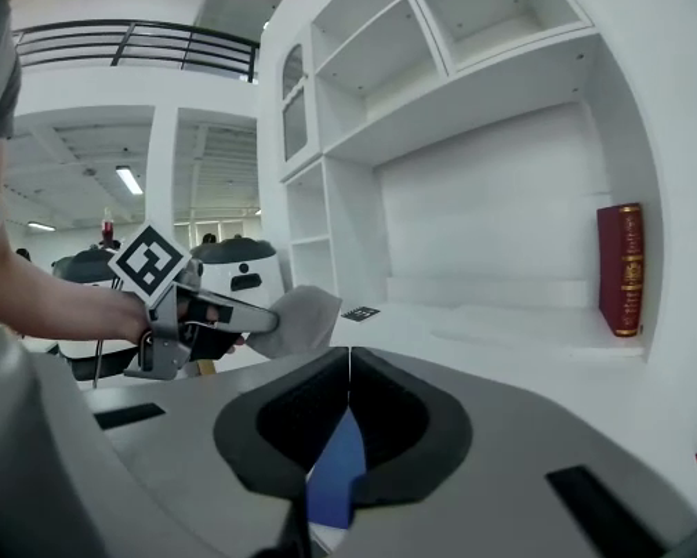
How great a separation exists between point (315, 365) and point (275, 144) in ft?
5.65

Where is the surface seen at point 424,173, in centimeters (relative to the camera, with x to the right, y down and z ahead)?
(25.0, -33.7, 59.9)

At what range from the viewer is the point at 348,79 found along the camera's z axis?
0.54 m

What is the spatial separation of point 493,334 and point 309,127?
753mm

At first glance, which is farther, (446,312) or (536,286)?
(446,312)

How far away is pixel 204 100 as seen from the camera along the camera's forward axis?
4.150 feet

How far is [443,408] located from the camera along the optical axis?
5.9 centimetres

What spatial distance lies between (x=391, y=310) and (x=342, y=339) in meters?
0.21

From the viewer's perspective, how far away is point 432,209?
2.011 feet

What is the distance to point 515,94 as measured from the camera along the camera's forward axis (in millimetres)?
262

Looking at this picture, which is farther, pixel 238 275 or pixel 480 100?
pixel 238 275

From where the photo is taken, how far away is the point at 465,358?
34.2 centimetres

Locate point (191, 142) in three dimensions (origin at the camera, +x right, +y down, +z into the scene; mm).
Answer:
(-2037, -1650, 1926)

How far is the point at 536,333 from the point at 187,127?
10.216 feet

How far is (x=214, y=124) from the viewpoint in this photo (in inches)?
61.26

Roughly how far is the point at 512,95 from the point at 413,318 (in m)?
0.59

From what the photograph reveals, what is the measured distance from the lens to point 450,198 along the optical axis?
22.05 inches

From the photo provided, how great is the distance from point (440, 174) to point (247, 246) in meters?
0.99

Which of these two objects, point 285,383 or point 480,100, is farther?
point 480,100

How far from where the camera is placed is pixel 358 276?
68.0cm

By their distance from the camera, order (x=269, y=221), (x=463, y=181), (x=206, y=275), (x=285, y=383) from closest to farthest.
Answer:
(x=285, y=383), (x=463, y=181), (x=206, y=275), (x=269, y=221)

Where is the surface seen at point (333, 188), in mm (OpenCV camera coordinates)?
(-47, -273, 592)

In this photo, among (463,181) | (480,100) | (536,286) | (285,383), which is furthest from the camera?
(463,181)
